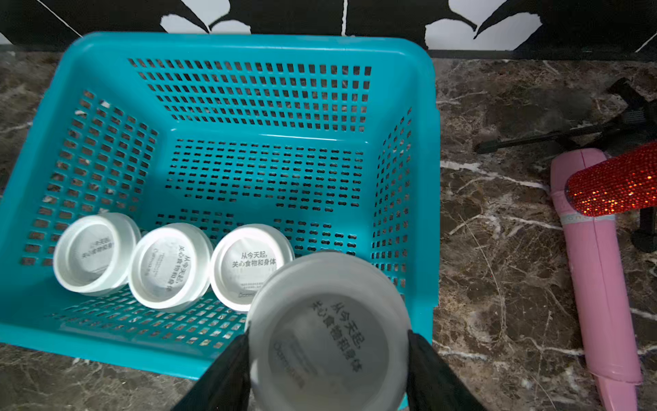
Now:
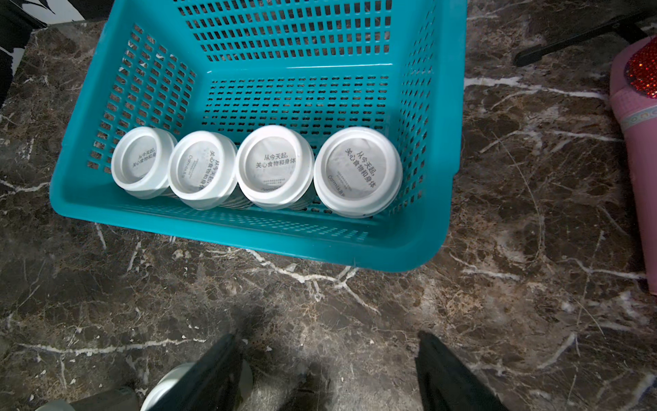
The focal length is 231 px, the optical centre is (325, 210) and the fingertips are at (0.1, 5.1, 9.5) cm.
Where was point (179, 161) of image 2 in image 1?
[142, 257]
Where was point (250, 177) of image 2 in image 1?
[226, 279]
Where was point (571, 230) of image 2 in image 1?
[526, 311]
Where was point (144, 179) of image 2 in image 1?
[98, 282]
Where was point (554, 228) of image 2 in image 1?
[513, 309]
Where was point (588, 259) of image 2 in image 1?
[540, 338]
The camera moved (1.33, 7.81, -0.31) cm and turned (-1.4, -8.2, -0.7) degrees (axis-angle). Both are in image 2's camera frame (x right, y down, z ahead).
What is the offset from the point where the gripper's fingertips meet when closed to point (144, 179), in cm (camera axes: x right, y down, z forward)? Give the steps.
In image 1: (98, 282)
Lens distortion: small, but non-square pixels can throw off triangulation
Depth ≈ 22.8 cm
Right of the camera ≈ -17.8 cm
Down from the camera ≈ -2.9 cm
Offset = (right, down, depth) - fingertips = (-17.8, -2.9, 22.8) - (0.1, 5.1, 9.5) = (-17.9, -8.0, 13.3) cm
Between the fingers? no
